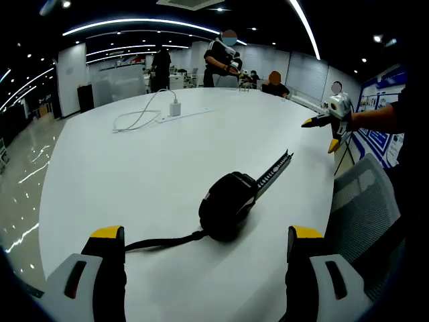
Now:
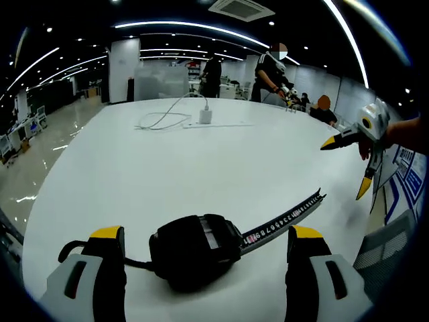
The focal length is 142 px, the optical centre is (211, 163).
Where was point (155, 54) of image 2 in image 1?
[101, 56]
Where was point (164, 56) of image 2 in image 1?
[109, 56]
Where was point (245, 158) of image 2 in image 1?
[222, 138]
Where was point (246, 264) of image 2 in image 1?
[259, 209]
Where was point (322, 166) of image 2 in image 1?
[283, 133]
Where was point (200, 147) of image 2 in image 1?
[183, 136]
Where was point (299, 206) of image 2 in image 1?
[276, 164]
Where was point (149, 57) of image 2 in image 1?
[95, 60]
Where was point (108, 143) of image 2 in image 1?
[94, 152]
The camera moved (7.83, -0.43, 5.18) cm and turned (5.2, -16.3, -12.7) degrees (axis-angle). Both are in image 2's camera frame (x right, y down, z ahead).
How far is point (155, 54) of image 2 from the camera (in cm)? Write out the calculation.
Same point in image 1: (101, 56)
Lens distortion: too large to triangulate
Depth by eye: about 436.3 cm
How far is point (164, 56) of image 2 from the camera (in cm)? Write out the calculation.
Same point in image 1: (109, 56)
Lens distortion: too large to triangulate
Depth by eye: about 455.2 cm
